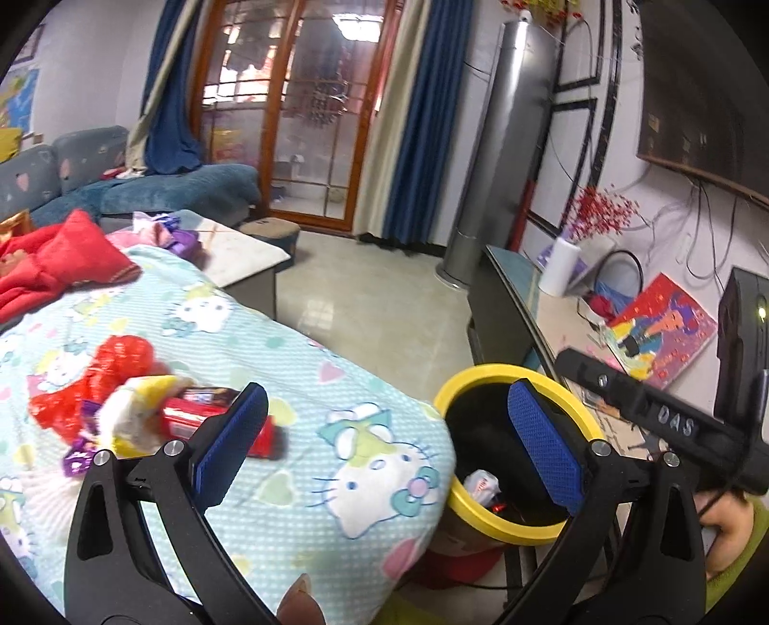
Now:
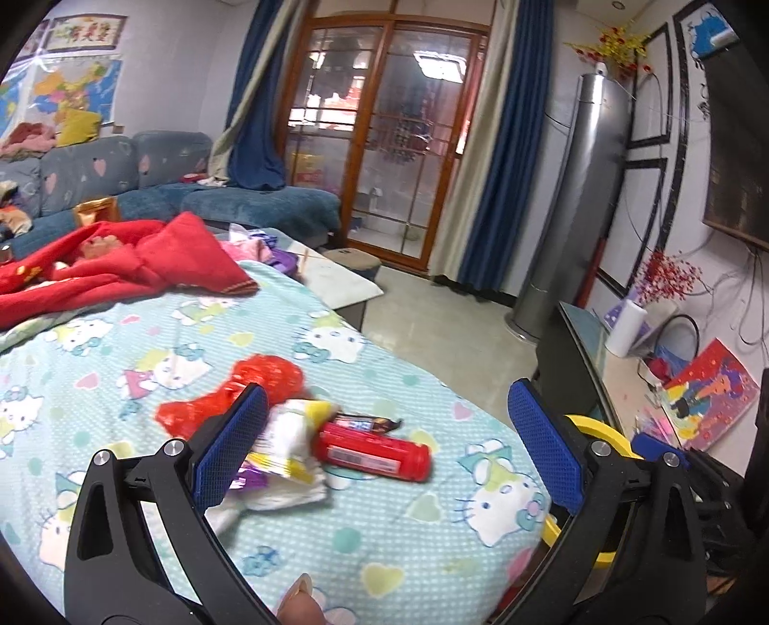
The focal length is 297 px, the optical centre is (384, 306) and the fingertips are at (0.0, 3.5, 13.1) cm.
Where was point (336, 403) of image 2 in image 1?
[190, 376]
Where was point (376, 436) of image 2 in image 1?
[215, 408]
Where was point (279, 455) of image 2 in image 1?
[106, 433]
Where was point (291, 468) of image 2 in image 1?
[117, 446]
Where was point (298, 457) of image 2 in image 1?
[125, 434]
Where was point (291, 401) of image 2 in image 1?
[133, 379]
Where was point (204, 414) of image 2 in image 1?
[63, 402]
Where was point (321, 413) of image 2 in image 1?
[160, 387]
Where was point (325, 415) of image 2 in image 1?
[165, 389]
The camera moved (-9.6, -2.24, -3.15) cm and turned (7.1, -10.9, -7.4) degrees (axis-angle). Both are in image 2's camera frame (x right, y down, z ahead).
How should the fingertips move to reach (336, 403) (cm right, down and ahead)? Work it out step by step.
Match in image 1: (190, 376)
Lens distortion: too large to triangulate
Depth ≈ 27.0 cm
Right of the camera ≈ -4.5 cm
Down from the camera ≈ 9.2 cm
From the fingertips = (right, down, depth) − fingertips = (-4.5, 9.2, 27.0) − (0.0, 3.5, 13.1) = (-4.5, 5.7, 13.9) cm
Between the fingers? no
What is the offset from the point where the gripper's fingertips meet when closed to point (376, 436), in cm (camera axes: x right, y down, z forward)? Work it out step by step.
Match in image 1: (215, 408)
Lens distortion: too large to triangulate
Depth ≈ 23.4 cm
Right of the camera ≈ -0.6 cm
Down from the camera ≈ 11.0 cm
From the fingertips = (right, down, depth) − fingertips = (-0.6, 11.0, 23.4) − (0.0, 3.5, 13.1) = (-0.6, 7.5, 10.3) cm
Between the fingers? no
